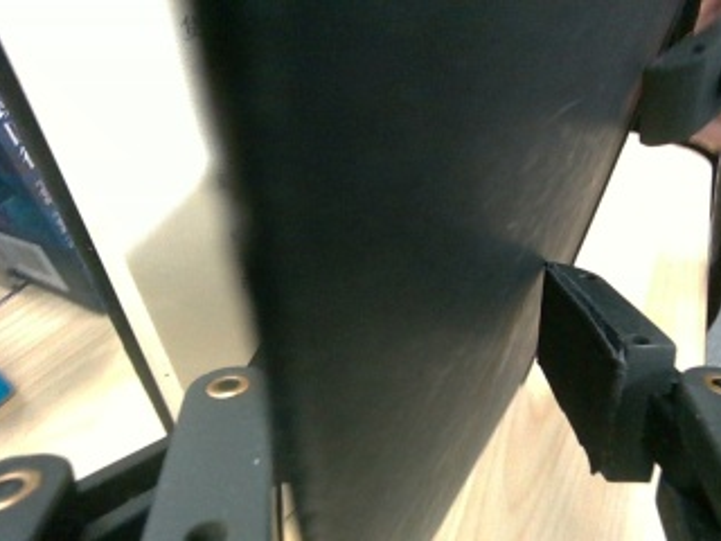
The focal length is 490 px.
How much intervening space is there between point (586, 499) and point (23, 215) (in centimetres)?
26.3

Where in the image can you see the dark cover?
(420, 226)

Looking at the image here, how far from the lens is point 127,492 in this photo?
66mm

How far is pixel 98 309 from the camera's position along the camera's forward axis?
0.252m

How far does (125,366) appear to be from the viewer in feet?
0.766

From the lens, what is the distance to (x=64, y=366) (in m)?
0.232

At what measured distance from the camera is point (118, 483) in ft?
0.215

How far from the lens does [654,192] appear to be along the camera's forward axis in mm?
362

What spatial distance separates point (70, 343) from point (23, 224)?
0.192 ft

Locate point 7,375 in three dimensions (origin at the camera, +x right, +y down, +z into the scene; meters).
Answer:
(-0.155, 0.046, 0.228)

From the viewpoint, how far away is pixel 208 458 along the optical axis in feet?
0.189

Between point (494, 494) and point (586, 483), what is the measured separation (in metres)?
0.042

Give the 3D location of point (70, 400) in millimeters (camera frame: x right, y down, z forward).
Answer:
(-123, 56, 220)

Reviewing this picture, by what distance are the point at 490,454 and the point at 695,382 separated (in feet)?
0.519

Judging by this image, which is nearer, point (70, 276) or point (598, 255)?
point (70, 276)

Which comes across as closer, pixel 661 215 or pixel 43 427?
pixel 43 427

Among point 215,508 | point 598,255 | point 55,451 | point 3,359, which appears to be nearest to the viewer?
point 215,508

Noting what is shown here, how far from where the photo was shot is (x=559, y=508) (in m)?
0.190
